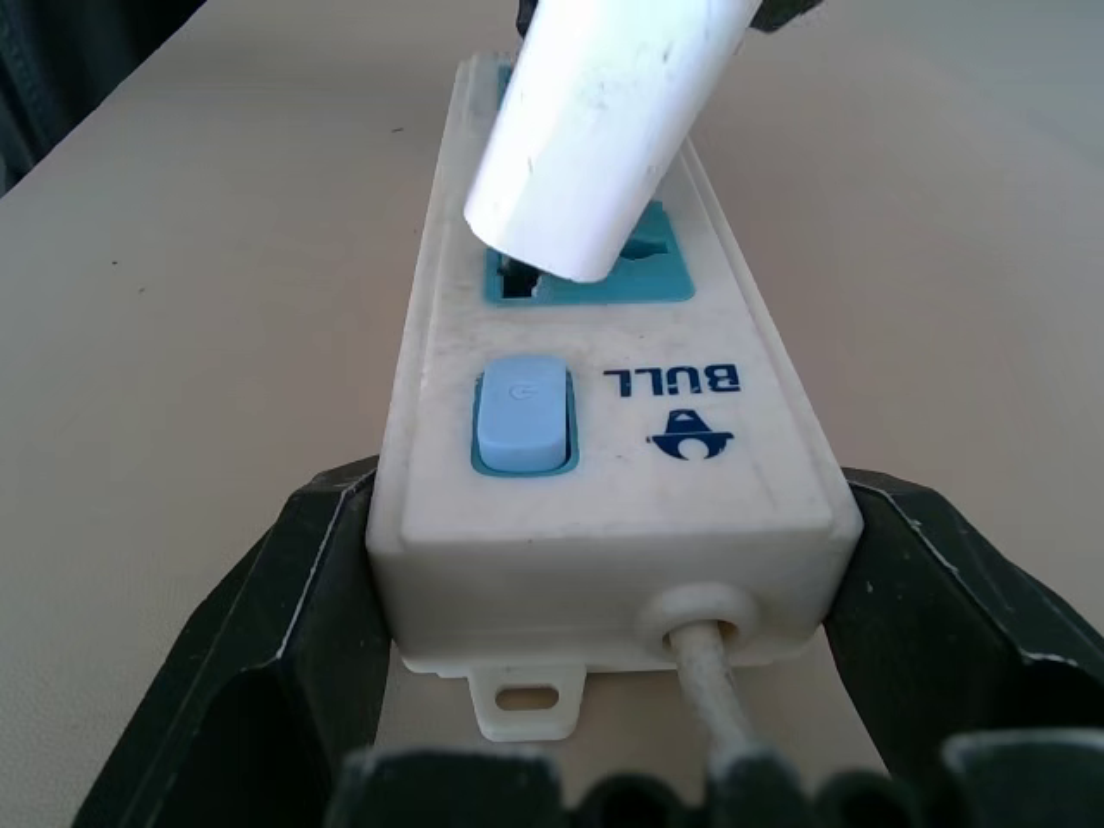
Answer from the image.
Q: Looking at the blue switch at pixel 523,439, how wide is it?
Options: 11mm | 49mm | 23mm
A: 11mm
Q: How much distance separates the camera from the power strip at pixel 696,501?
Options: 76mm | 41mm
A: 76mm
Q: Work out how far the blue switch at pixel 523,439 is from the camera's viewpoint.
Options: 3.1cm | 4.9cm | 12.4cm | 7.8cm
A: 7.8cm
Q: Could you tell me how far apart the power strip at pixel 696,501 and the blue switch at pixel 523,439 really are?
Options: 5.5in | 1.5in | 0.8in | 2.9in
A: 0.8in
